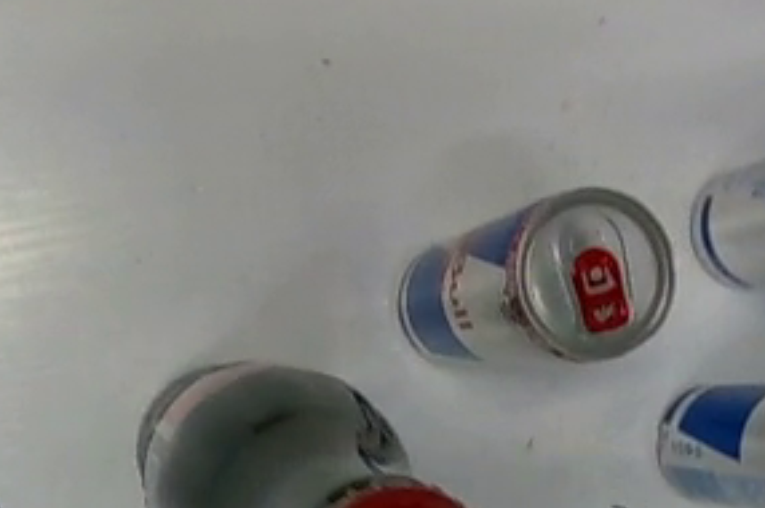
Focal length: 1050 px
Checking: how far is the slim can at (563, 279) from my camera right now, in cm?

I'd estimate 30.7 centimeters.

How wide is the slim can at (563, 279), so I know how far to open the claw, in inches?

Approximately 1.8 inches.

